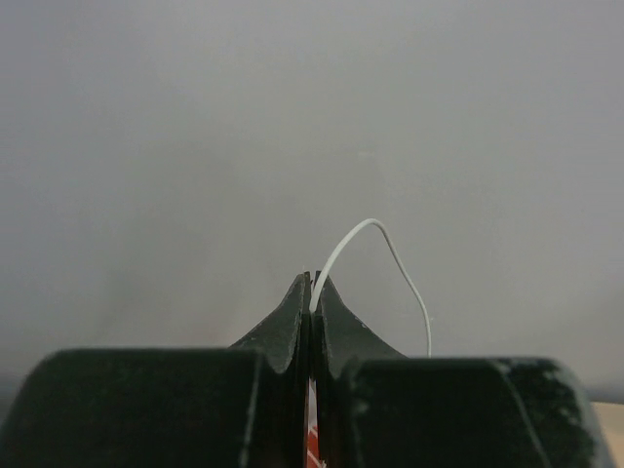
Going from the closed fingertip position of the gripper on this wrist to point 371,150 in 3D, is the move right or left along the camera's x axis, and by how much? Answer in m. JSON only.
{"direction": "right", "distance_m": 0.033}

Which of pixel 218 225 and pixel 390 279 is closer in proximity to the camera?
pixel 218 225

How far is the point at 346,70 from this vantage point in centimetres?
19.1

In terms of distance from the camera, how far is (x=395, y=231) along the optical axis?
25.9 centimetres

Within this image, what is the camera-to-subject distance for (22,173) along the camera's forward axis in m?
0.216

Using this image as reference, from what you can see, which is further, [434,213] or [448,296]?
[448,296]

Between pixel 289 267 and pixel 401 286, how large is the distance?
89 mm

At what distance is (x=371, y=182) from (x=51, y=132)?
180 millimetres

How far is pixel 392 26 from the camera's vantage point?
7.05 inches

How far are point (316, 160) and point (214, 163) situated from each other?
5.9cm

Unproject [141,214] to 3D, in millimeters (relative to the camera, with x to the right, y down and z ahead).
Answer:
(-110, -13, 239)

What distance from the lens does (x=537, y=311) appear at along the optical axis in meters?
0.326

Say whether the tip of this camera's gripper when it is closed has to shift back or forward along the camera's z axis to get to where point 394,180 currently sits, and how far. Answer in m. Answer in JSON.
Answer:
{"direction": "forward", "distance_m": 0.084}

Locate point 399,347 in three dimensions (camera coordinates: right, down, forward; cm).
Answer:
(7.4, 10.2, 34.6)

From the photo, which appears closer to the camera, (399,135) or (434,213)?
(399,135)

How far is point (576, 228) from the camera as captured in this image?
0.267m

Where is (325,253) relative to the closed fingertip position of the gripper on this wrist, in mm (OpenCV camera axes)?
(7, -5, 119)

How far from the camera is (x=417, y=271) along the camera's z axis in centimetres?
28.5

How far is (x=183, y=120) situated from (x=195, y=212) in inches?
2.36

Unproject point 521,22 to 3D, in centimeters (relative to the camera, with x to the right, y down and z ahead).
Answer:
(9.7, -10.2, 18.1)

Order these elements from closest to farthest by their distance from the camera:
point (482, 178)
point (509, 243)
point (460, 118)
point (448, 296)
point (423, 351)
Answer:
1. point (460, 118)
2. point (482, 178)
3. point (509, 243)
4. point (448, 296)
5. point (423, 351)

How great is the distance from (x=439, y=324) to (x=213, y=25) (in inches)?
10.91

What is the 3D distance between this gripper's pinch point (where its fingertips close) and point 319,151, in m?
0.096

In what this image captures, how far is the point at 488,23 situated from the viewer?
18.0 cm

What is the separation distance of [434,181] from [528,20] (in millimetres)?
93

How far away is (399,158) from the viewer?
8.81 inches

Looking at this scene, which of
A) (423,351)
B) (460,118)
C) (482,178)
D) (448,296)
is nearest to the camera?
(460,118)
